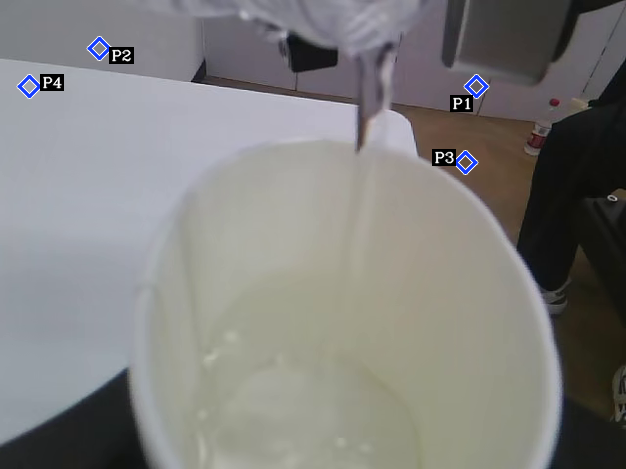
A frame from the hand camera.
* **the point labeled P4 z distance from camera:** 1.5 ft.
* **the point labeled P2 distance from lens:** 3.6 ft.
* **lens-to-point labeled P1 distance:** 7.0 ft.
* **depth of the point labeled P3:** 6.2 ft.
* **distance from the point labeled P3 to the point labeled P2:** 4.4 ft.
